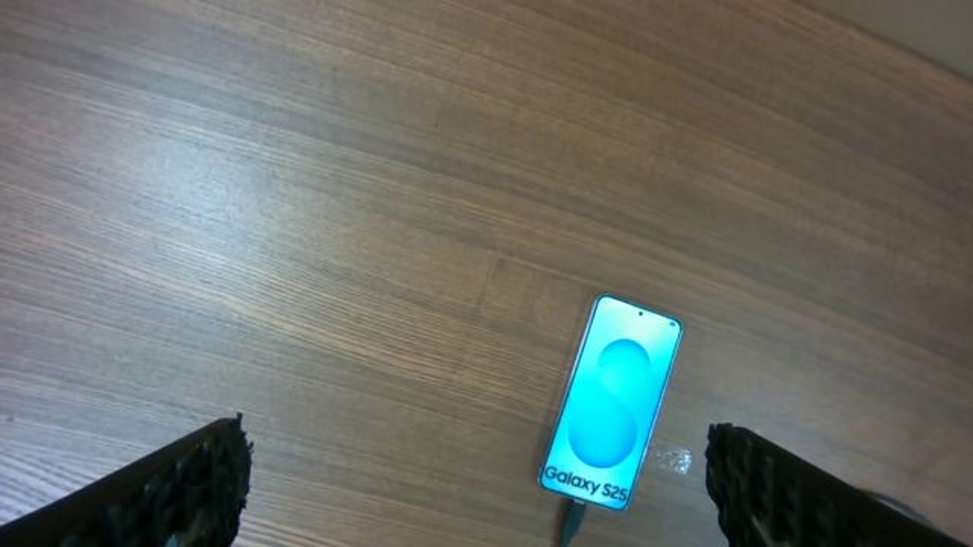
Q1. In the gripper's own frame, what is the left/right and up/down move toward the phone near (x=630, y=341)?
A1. right by 10.5 centimeters; down by 13.1 centimeters

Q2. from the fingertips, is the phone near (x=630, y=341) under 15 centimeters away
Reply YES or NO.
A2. NO

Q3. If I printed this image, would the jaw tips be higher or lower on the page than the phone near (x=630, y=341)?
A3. lower

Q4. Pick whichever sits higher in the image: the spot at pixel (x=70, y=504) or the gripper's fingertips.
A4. the gripper's fingertips

